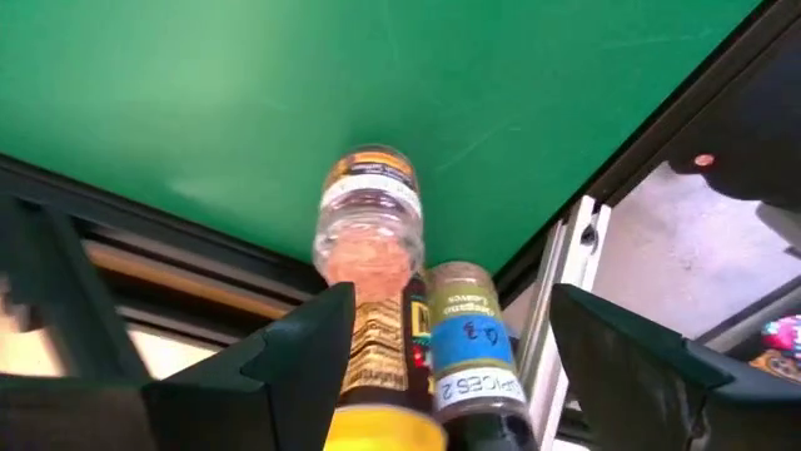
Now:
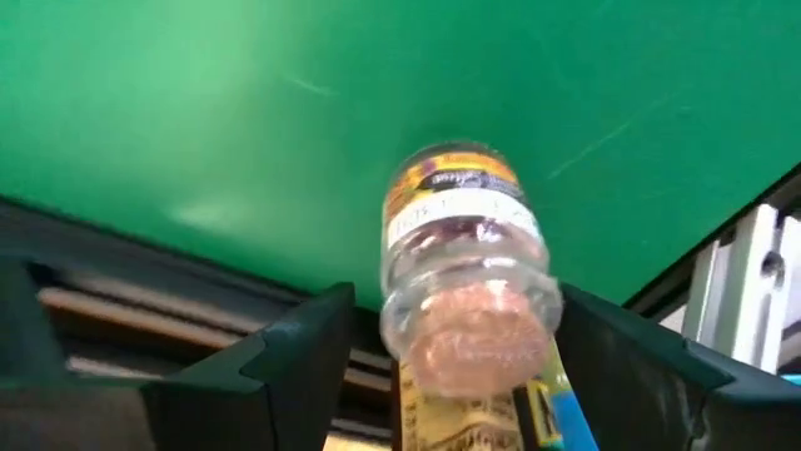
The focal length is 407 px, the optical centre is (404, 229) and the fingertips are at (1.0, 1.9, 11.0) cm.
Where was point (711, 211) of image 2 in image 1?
[551, 199]
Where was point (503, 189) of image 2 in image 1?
[394, 176]
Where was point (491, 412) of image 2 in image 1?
[383, 314]
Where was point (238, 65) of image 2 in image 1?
[227, 91]
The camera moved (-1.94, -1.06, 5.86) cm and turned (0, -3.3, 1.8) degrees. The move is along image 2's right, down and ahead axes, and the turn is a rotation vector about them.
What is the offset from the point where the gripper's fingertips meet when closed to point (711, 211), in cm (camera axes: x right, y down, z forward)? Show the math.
Same point in image 1: (551, 199)
Lens distortion: small
Without the rotation = (551, 199) rotated by (0, 3.3, -1.8) degrees = (577, 193)
Disparity in x = 577 - 711 = -134 px
Pixels from centre = 577 - 404 = 173 px
Depth = (focal length * move right - pixels from centre * move ahead) / disparity = (407 * (-1.94) - 173 * 5.86) / (-134) = (-789.58 - 1013.78) / (-134) = -1803.36 / (-134) = 13.5 cm
Right of the camera: about 10.4 cm
Down from the camera: about -0.6 cm
From the fingertips = (right, down, depth) - fingertips = (10.4, -0.6, 13.5) - (1.0, 1.9, 11.0) = (9.4, -2.5, 2.5) cm
Would the fingertips close on that exact spot? no
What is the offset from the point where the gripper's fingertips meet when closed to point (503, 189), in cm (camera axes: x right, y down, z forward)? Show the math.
Same point in image 1: (394, 176)
Lens distortion: small
Without the rotation = (394, 176) rotated by (0, 3.3, -1.8) degrees = (416, 176)
Disparity in x = 416 - 503 = -87 px
Pixels from centre = 416 - 404 = 12 px
Depth = (focal length * move right - pixels from centre * move ahead) / disparity = (407 * (-1.94) - 12 * 5.86) / (-87) = (-789.58 - 70.32) / (-87) = -859.9 / (-87) = 9.9 cm
Right of the camera = (x - centre x) * depth / focal length = (503 - 404) * 9.9 / 407 = 2.4 cm
Down from the camera = (y - centre y) * depth / focal length = (189 - 229) * 9.9 / 407 = -1.0 cm
From the fingertips = (right, down, depth) - fingertips = (2.4, -1.0, 9.9) - (1.0, 1.9, 11.0) = (1.4, -2.9, -1.1) cm
Would the fingertips close on that exact spot? no
